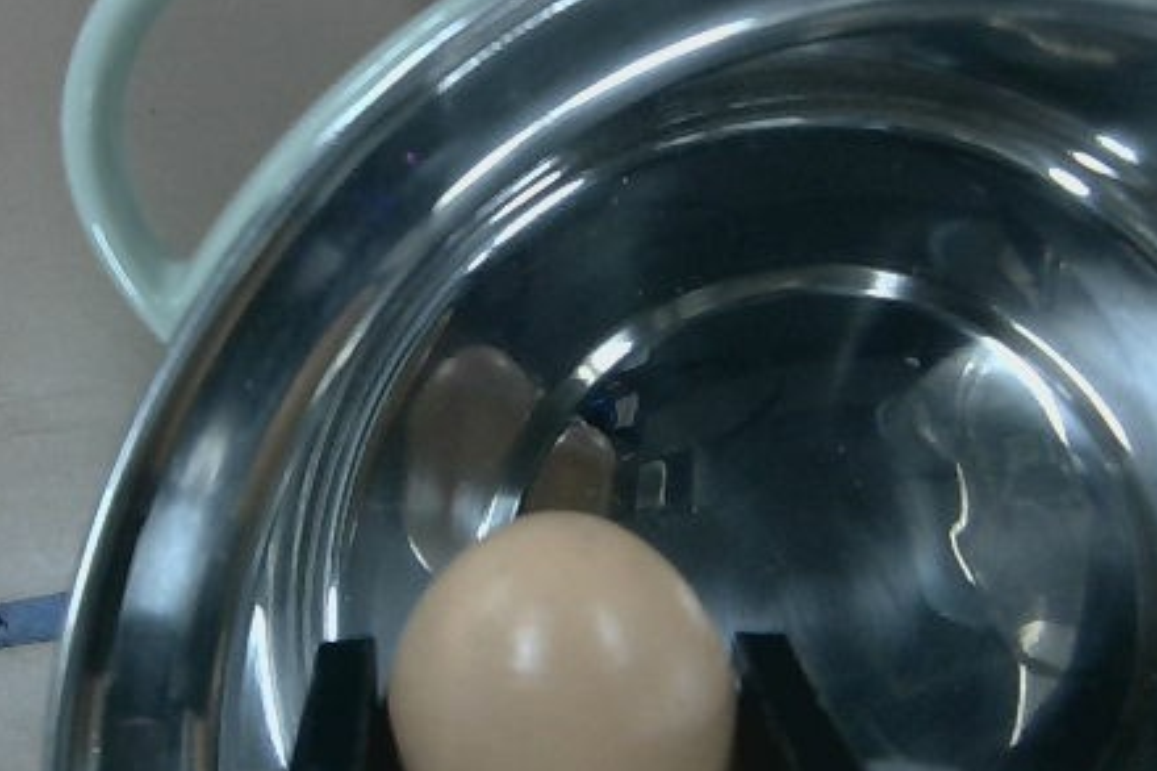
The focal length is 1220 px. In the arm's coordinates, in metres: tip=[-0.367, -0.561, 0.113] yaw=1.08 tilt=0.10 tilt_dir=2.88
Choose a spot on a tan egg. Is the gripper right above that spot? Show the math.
Tan egg: pixel (564, 682)
Where the gripper would land: (550, 714)
Gap right in the image ≈ 0.000 m
Gap up in the image ≈ 0.013 m
Image right, in the arm's axes = (cos(yaw), sin(yaw)) = (cos(1.08), sin(1.08)) = (0.471, 0.882)
Image up, in the arm's axes = (-sin(yaw), cos(yaw)) = (-0.882, 0.471)
Move = gap right × image right + gap up × image up = 0.000 × (0.471, 0.882) + 0.013 × (-0.882, 0.471) = (-0.011, 0.006) m
Goal = tip + move = (-0.367, -0.561) + (-0.011, 0.006) = (-0.378, -0.555) m
Length of the move = √((-0.011)² + 0.006²) = 0.013 m
Lined up (within 0.02 m)? 0.013 < 0.02, so yes
